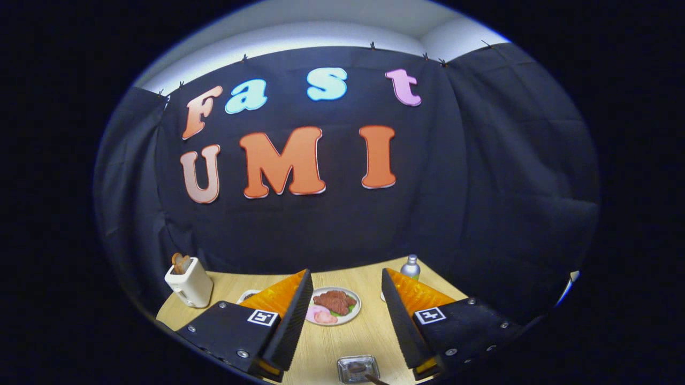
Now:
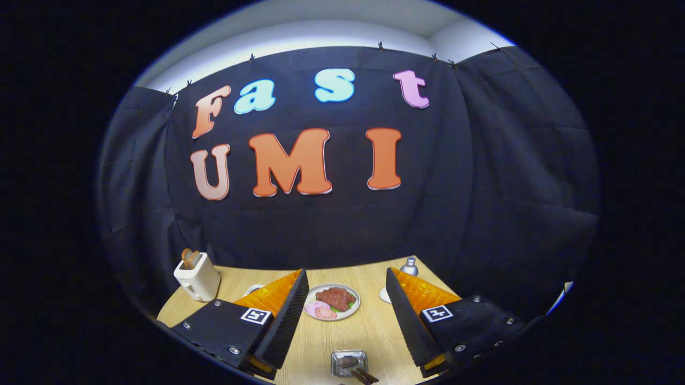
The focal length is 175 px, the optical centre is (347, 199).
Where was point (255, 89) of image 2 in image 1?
[246, 88]
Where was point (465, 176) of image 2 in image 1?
[460, 172]
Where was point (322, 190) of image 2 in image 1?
[315, 190]
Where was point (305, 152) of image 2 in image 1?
[297, 151]
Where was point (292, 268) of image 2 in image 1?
[288, 272]
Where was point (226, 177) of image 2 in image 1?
[216, 178]
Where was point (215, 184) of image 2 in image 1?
[205, 186]
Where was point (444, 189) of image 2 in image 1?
[439, 185]
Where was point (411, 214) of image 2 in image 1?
[407, 212]
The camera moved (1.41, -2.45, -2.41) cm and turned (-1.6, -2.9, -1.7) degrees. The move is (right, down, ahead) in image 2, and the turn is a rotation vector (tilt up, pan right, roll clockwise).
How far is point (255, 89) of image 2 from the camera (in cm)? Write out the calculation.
Match in image 1: (246, 88)
Lens distortion: too large to triangulate
Depth ≈ 64.0 cm
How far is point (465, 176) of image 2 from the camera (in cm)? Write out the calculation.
Match in image 1: (460, 172)
Lens distortion: too large to triangulate
Depth ≈ 70.0 cm
